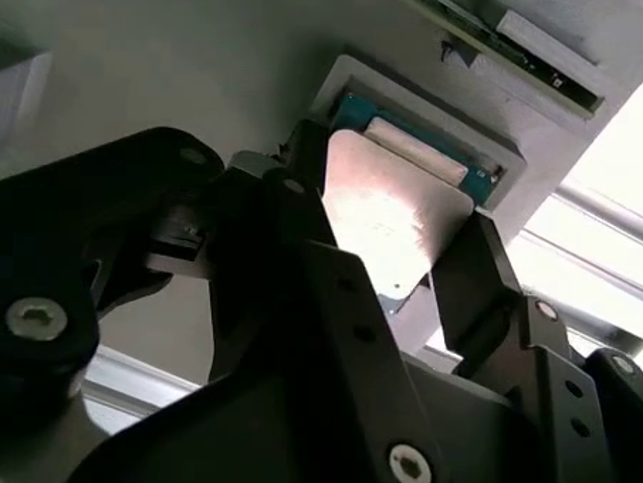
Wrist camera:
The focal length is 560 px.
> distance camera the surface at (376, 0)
about 0.140 m
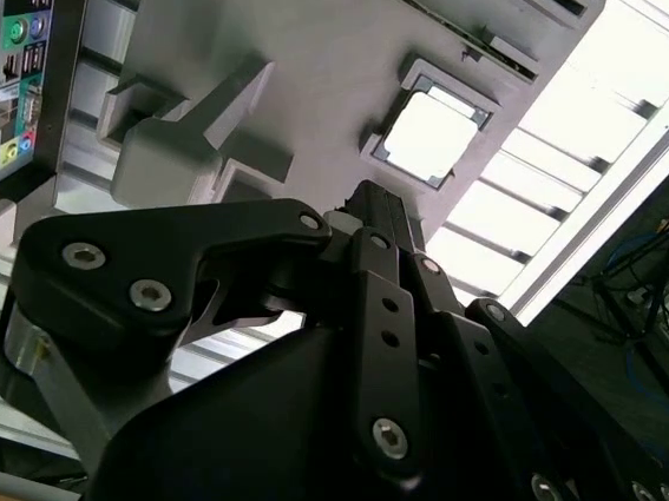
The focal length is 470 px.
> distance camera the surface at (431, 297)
about 0.115 m
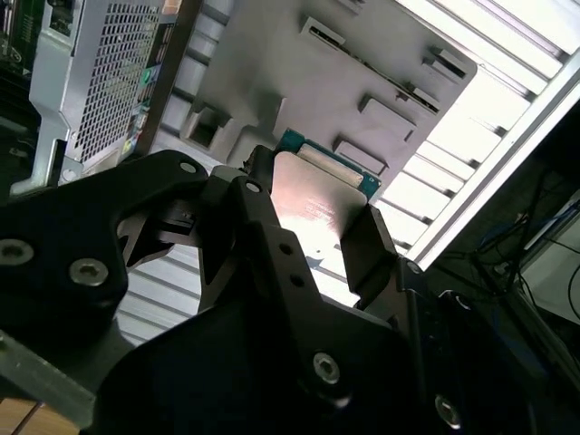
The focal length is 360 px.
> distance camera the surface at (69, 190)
about 0.080 m
